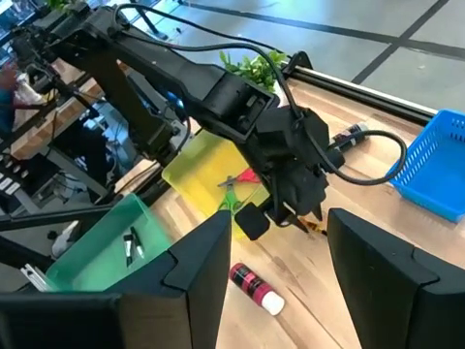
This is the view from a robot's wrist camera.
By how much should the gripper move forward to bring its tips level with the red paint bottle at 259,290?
0.284 meters

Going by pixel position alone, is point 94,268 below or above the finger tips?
below

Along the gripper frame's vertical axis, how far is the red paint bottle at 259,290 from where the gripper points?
0.275 meters down

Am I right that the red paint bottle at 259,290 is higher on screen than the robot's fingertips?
no

